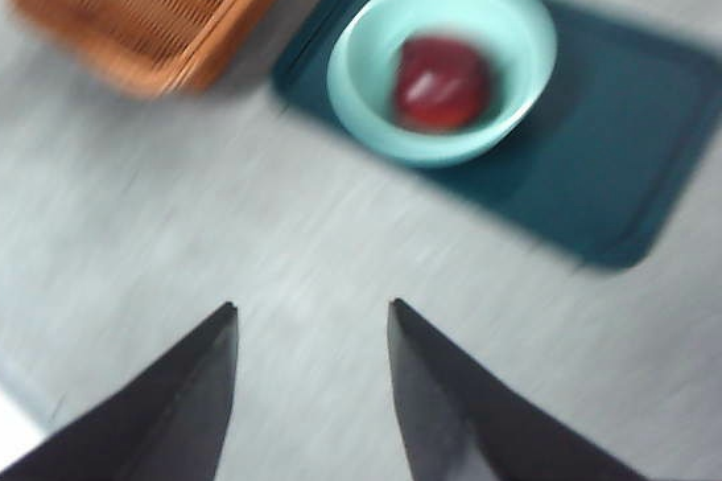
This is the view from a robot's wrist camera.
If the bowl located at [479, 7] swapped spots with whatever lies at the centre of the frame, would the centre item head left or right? right
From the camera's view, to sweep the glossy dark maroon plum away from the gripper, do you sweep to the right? yes
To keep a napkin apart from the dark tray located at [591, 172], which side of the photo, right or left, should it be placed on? left
